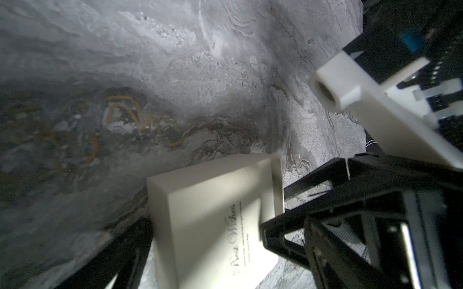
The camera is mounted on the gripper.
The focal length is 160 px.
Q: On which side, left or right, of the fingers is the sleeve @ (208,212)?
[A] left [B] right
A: A
